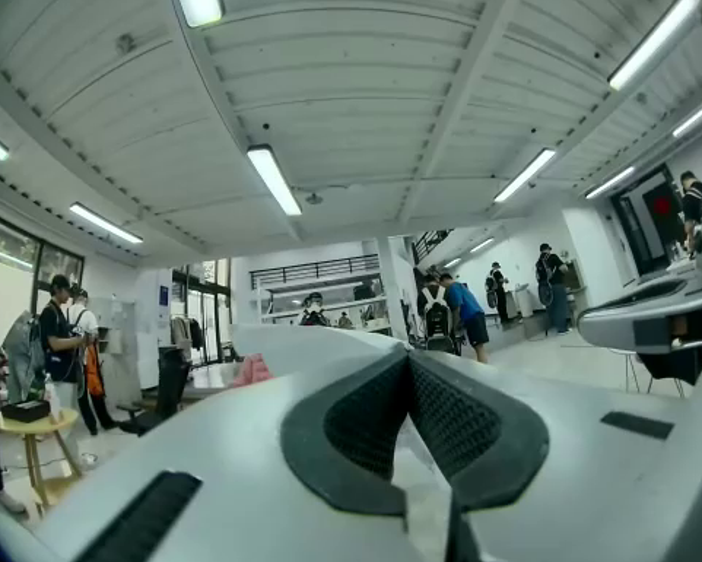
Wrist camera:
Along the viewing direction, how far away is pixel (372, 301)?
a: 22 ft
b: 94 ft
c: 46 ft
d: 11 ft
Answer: d: 11 ft
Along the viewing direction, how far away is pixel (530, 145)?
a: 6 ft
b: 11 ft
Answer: a: 6 ft
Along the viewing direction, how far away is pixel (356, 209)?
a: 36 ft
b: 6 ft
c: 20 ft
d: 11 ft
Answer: d: 11 ft
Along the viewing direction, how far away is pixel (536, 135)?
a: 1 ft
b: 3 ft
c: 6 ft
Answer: c: 6 ft
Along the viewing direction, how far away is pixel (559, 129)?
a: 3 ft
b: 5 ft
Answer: b: 5 ft
